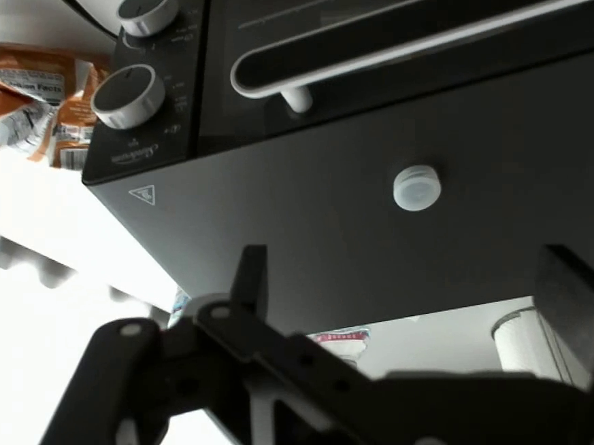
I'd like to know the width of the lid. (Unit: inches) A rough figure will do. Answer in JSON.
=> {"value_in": 1}
